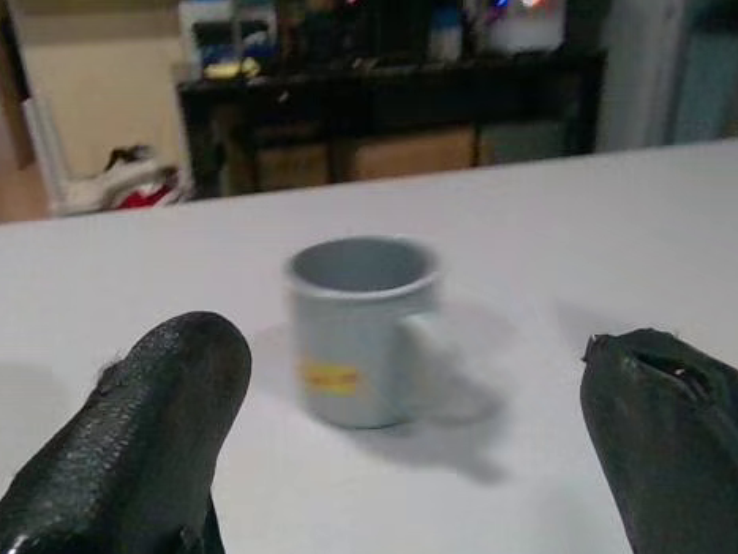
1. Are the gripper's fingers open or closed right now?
The gripper is open, with its two dark fingers spread apart.
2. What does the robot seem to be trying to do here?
It seems to be lining up to pick up a mug from the table.
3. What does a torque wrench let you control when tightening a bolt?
How much torque is applied
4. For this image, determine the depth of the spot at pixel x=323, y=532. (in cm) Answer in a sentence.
From the viewpoint of this photo, the spot at pixel x=323, y=532 is 26.9 cm away.
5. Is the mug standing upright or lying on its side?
The mug is standing upright.
